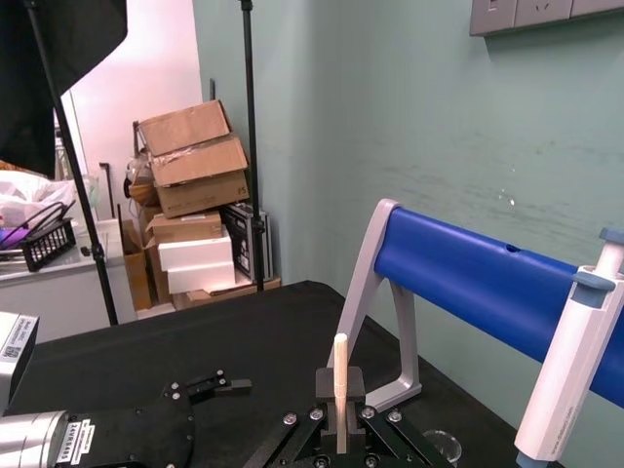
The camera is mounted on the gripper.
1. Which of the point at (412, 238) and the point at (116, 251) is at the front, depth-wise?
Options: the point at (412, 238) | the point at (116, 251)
the point at (412, 238)
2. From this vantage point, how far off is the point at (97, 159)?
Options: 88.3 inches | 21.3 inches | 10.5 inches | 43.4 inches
88.3 inches
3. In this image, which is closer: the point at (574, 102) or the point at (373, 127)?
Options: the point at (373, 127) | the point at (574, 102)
the point at (574, 102)
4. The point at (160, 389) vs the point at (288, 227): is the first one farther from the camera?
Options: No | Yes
No
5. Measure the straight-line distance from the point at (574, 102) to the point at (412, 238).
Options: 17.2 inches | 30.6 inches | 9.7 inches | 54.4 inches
17.2 inches
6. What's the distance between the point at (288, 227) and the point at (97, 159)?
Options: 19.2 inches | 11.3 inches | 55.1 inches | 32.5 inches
55.1 inches
